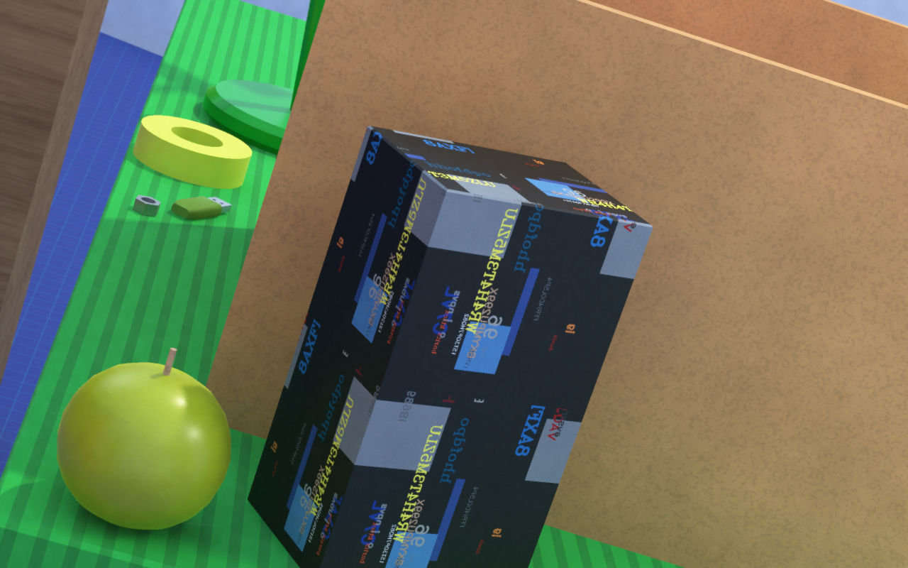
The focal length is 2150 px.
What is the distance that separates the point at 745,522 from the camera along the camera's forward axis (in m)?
0.929

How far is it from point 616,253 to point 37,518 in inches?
9.20

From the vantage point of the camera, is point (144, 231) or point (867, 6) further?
point (867, 6)

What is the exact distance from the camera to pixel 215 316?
1044 millimetres

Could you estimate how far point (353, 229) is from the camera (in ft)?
2.648

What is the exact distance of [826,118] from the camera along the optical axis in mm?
876

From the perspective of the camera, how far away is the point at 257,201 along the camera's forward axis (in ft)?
4.110

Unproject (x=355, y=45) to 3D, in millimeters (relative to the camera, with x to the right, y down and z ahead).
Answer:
(-40, -97, 869)

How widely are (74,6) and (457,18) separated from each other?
1.357 m

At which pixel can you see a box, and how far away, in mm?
(445, 358), 784 mm

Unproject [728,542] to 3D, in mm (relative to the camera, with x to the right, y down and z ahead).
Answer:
(119, 112, 931)

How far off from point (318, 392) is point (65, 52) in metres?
1.425

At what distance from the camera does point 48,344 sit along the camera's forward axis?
301.0 cm

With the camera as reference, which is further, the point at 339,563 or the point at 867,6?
the point at 867,6

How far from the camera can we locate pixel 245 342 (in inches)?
35.69

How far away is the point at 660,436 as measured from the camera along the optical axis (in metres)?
0.917

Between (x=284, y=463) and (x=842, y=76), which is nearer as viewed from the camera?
(x=284, y=463)

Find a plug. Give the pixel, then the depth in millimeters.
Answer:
(200, 207), 1180 millimeters

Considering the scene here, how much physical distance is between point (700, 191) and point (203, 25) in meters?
0.840
